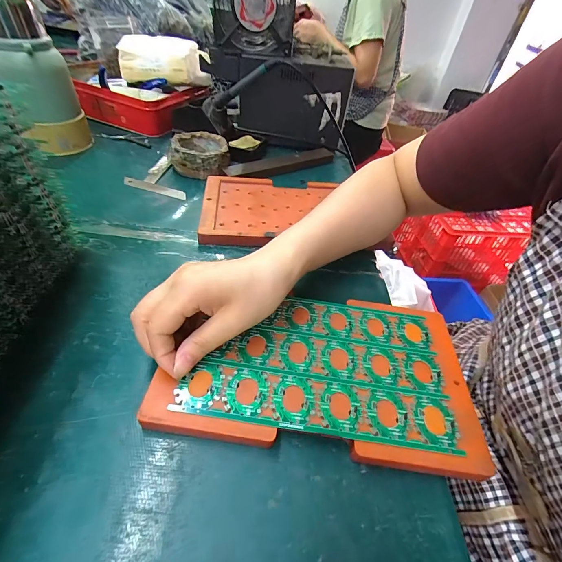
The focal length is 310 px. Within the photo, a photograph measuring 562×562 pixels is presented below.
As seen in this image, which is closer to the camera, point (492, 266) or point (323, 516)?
point (323, 516)

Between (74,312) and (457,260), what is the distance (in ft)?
3.98

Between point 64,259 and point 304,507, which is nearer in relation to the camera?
point 304,507

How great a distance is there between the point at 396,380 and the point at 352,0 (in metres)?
1.27

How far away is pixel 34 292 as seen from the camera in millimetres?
262

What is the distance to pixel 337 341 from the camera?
0.27m

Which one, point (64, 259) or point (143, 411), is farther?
point (64, 259)

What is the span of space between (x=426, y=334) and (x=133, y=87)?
0.64 metres

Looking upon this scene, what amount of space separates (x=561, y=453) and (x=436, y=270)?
3.633 ft

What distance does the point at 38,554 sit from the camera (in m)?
0.17

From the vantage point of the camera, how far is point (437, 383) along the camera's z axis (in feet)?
0.80

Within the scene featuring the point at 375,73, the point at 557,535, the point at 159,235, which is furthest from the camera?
the point at 375,73

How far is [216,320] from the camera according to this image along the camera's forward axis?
22.4 cm

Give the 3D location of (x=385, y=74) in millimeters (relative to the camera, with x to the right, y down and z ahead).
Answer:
(374, -743, 1111)

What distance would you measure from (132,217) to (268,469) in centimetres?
32.0

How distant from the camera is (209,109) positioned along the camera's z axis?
0.48m

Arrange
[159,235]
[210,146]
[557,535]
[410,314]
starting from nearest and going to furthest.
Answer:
[557,535]
[410,314]
[159,235]
[210,146]

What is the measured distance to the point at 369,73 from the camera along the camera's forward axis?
1.06m

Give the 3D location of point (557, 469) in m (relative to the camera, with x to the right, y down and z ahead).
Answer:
(0.154, 0.105, 0.172)

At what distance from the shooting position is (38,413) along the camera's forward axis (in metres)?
0.21

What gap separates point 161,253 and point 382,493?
0.963ft

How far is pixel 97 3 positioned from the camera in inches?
25.18

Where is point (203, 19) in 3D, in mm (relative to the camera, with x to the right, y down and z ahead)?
(-210, -704, 833)
